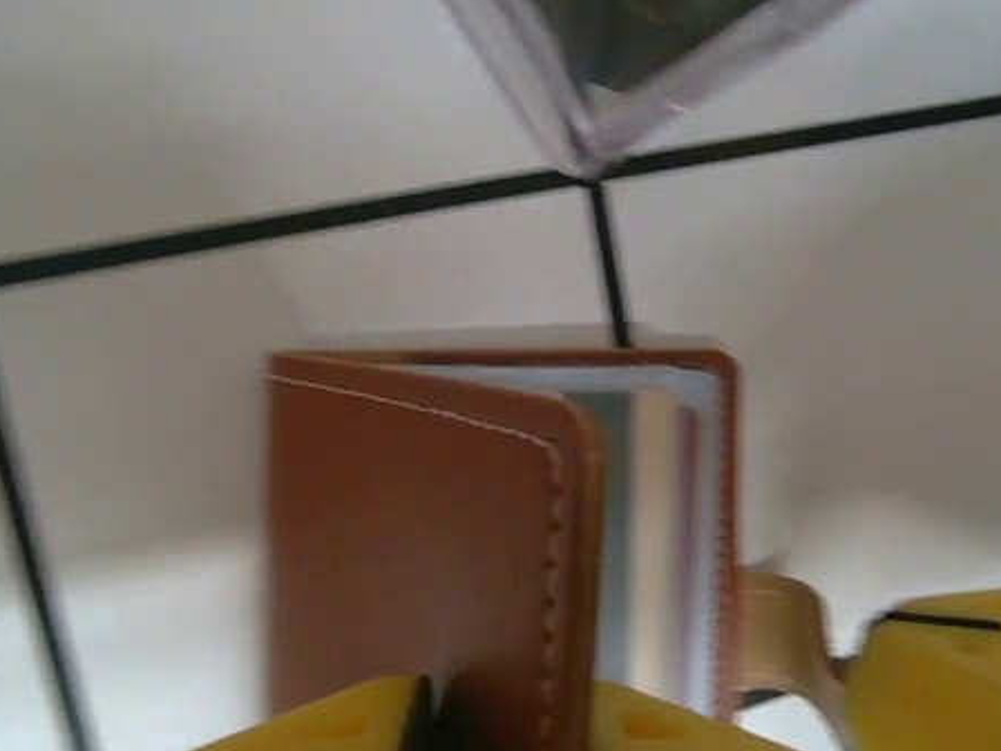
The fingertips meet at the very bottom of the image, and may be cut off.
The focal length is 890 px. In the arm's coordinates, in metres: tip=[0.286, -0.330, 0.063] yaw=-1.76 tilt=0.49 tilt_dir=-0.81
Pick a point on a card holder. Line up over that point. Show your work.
Card holder: pixel (434, 492)
Where the gripper would land: (496, 720)
Error right in the image ≈ -0.007 m
Error up in the image ≈ 0.025 m
Image right, in the arm's axes = (cos(yaw), sin(yaw)) = (cos(-1.76), sin(-1.76)) = (-0.188, -0.982)
Image up, in the arm's axes = (-sin(yaw), cos(yaw)) = (0.982, -0.188)
Move = error right × image right + error up × image up = -0.007 × (-0.188, -0.982) + 0.025 × (0.982, -0.188) = (0.026, 0.002) m
Goal = tip + move = (0.286, -0.330) + (0.026, 0.002) = (0.312, -0.328) m
Length of the move = √(0.026² + 0.002²) = 0.026 m
Lined up before moving (within 0.02 m)? 0.026 ≥ 0.02, so no
